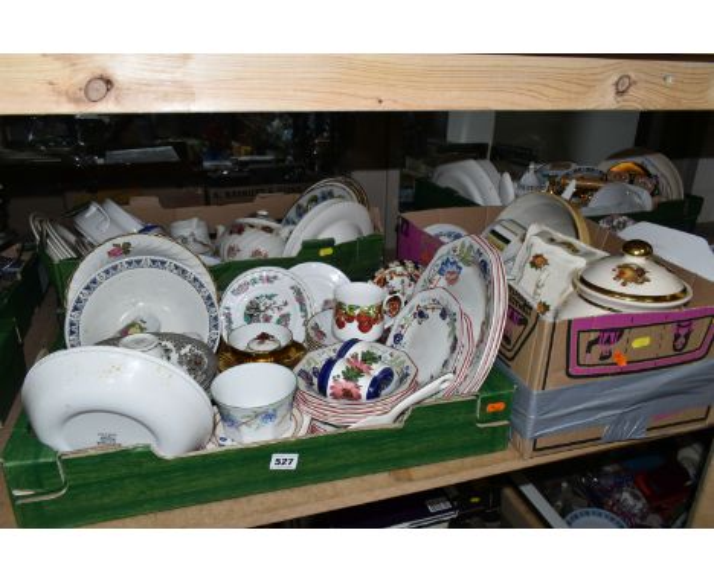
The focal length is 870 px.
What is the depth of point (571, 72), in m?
1.05
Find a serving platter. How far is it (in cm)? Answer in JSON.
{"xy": [142, 302], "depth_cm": 140.7}
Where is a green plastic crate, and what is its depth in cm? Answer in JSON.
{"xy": [226, 273], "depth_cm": 150.0}
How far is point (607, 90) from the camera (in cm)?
106.9
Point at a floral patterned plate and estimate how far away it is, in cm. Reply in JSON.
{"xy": [473, 296], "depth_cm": 134.6}
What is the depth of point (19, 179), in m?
2.13
